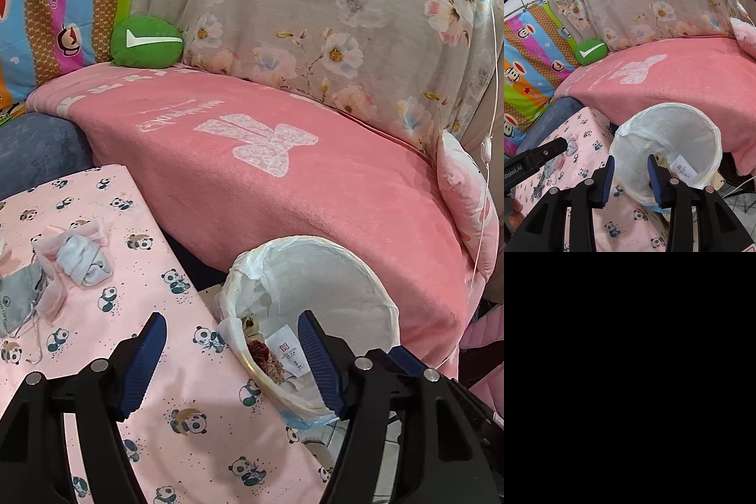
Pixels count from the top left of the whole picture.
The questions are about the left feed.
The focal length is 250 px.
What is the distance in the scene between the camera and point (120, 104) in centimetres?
49.2

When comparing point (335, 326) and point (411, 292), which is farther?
point (335, 326)

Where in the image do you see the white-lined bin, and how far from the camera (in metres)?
(362,277), 0.362 metres

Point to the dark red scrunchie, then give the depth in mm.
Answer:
[261, 350], 412 mm

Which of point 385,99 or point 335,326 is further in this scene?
point 385,99

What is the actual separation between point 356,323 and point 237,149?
365mm

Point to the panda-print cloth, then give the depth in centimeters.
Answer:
[166,390], 20.3 centimeters

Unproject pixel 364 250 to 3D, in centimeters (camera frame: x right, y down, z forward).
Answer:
(17.8, -0.3, 36.6)

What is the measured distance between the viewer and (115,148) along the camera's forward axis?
47.8 centimetres

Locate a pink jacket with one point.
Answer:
(502, 329)

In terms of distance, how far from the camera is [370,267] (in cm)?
37.0

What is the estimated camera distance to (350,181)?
466 millimetres

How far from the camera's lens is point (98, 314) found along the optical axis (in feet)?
0.758

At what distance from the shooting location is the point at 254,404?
21.6 cm

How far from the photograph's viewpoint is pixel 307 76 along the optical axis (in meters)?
0.763

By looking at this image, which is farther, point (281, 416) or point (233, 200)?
point (233, 200)

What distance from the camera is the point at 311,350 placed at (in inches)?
4.13

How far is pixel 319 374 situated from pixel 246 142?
44.9cm

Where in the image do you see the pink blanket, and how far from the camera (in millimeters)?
(307,196), 391 millimeters

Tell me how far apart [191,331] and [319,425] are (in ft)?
0.741

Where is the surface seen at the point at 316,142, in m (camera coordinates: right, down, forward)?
(0.159, -0.262, 0.547)

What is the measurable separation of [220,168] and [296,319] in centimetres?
32.2

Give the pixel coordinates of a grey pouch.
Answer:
[15,301]
